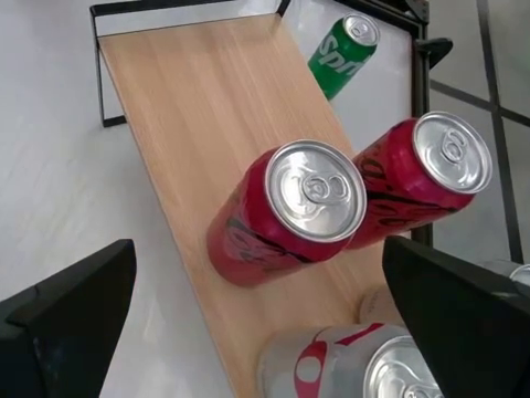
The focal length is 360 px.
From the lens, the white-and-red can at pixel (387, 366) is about 0.162 metres away.
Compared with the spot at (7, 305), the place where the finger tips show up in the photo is higher.
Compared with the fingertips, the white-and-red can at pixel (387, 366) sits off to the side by 0.063 metres to the right.
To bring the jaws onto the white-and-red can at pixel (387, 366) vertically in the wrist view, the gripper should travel 0.073 metres down.
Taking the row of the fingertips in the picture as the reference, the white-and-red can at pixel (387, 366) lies below it.
